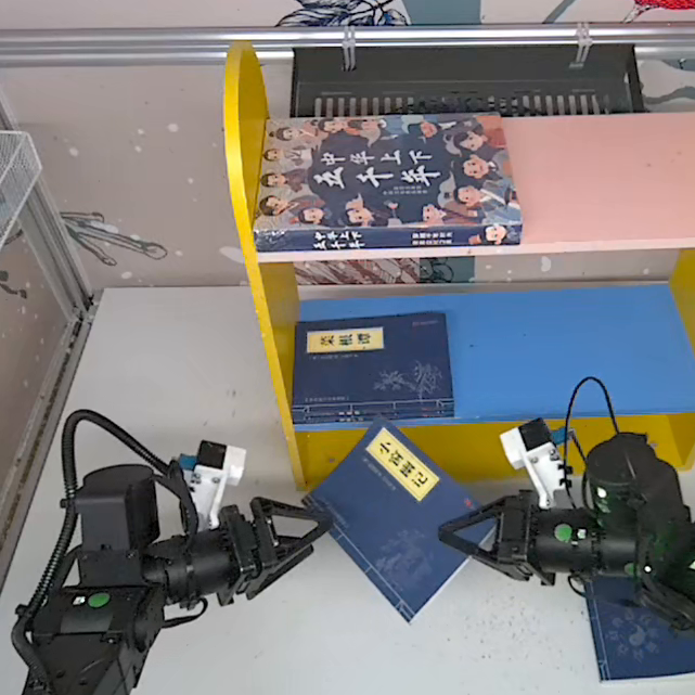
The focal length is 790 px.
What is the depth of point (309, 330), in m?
0.958
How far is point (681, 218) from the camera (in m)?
0.723
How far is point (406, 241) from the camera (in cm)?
68.7
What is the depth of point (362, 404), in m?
0.894
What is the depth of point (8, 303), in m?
1.102
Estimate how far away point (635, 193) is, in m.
0.757
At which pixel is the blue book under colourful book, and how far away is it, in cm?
(360, 369), 92.8 cm
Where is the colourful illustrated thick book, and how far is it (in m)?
(331, 181), 0.723 m
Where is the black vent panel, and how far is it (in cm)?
(381, 81), 95.5 cm
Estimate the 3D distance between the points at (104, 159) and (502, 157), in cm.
61.1
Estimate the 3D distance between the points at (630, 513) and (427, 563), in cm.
21.4
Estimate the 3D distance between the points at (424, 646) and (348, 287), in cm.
58.1
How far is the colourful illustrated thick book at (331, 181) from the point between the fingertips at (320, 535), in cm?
33.9
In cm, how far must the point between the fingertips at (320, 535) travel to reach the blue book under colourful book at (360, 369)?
22.5
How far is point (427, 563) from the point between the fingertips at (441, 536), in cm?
2.9
